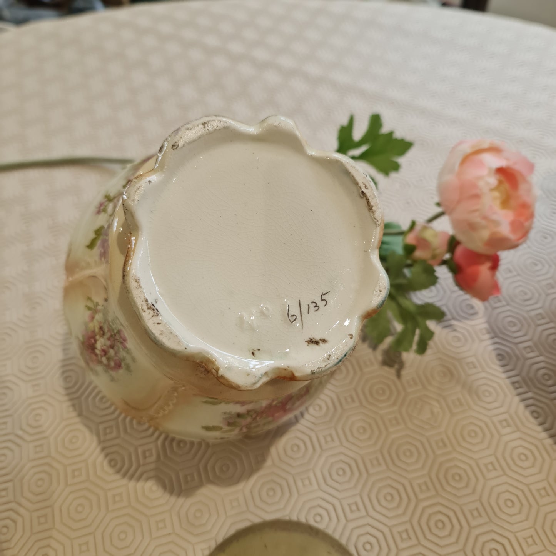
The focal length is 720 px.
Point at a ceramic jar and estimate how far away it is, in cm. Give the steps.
Location: (224, 277)
Edge pixels: (106, 394), (348, 159)
Span in pixels = sqrt((348 - 106)**2 + (394 - 159)**2) = 337 px
Actual span ~ 13.3 cm
Depth = focal length * actual span / span in pixels = 720 * 13.3 / 337 = 28.4 cm
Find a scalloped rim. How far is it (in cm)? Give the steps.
Location: (209, 352)
Edge pixels: (180, 127), (291, 378)
Span in pixels = sqrt((291 - 180)**2 + (378 - 127)**2) = 274 px
Actual span ~ 10.2 cm
Depth = focal length * actual span / span in pixels = 720 * 10.2 / 274 = 26.8 cm
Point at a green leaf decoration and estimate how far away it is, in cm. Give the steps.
Location: (374, 145)
Edge pixels: (338, 130), (402, 156)
Span in pixels = sqrt((402 - 338)**2 + (156 - 130)**2) = 69 px
Actual span ~ 3.6 cm
Depth = focal length * actual span / span in pixels = 720 * 3.6 / 69 = 37.6 cm
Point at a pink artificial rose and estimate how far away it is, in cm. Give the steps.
Location: (487, 196)
Edge pixels: (472, 141), (503, 250)
Span in pixels = sqrt((503 - 472)**2 + (250 - 141)**2) = 113 px
Actual span ~ 5.3 cm
Depth = focal length * actual span / span in pixels = 720 * 5.3 / 113 = 33.8 cm
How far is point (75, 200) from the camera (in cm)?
45.2
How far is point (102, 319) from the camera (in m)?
0.294
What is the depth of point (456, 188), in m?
0.337
